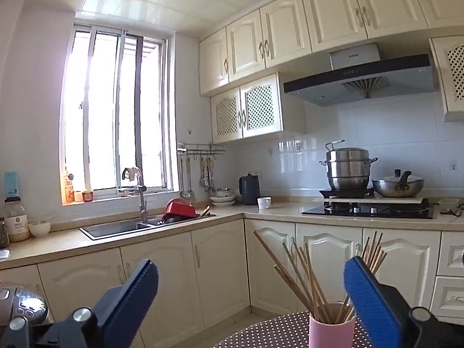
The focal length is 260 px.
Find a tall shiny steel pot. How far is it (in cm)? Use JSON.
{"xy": [348, 165], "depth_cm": 132.3}
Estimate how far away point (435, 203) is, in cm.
122.0
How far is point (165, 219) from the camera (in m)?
1.53
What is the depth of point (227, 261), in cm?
151.0
